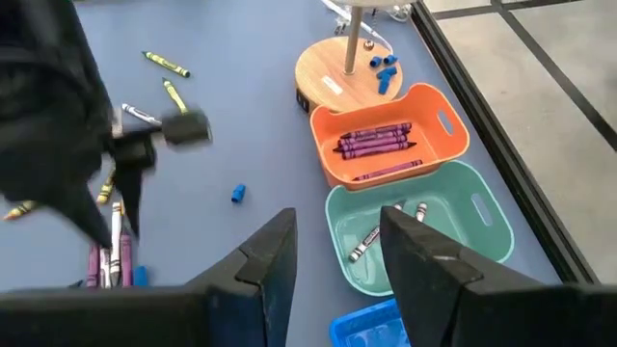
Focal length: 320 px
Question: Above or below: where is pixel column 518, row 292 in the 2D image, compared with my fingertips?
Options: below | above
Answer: below

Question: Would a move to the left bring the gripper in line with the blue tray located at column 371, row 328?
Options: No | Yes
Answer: No

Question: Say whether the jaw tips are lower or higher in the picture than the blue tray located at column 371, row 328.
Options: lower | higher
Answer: higher

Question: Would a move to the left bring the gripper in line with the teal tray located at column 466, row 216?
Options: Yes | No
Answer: No

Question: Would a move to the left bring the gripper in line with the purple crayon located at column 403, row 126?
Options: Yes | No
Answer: No

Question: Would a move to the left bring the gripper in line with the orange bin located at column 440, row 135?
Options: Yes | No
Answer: No

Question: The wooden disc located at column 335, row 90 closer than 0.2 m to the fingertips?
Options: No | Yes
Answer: No

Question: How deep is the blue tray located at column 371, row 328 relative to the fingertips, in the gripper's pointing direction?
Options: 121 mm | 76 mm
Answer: 121 mm

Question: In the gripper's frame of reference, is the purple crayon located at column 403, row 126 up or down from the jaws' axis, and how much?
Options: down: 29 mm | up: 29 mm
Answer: down: 29 mm

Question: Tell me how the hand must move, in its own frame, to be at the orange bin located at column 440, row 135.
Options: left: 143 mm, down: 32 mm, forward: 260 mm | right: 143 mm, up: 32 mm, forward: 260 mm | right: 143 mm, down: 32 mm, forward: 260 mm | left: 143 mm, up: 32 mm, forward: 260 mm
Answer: right: 143 mm, down: 32 mm, forward: 260 mm

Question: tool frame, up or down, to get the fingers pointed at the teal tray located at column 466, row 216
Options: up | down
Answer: down

